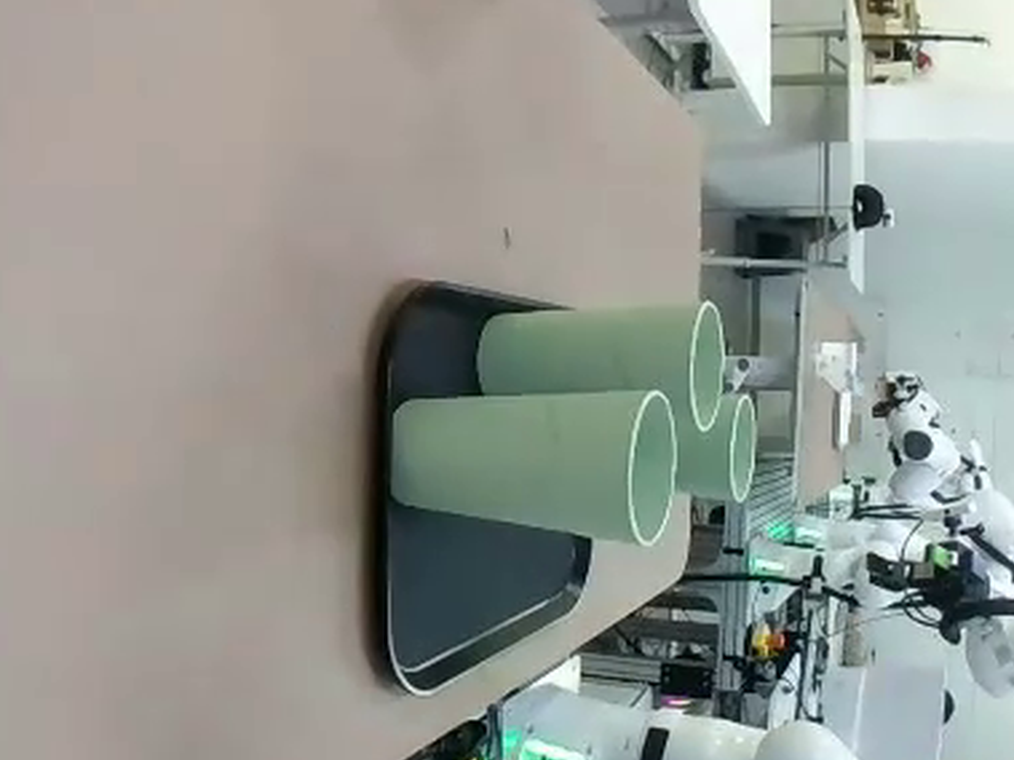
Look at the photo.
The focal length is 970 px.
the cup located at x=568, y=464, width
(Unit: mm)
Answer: about 71 millimeters
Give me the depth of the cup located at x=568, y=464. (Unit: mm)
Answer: about 514 millimeters
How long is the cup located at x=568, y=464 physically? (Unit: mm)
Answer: about 168 millimeters
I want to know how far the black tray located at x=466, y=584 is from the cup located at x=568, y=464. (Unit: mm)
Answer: about 199 millimeters
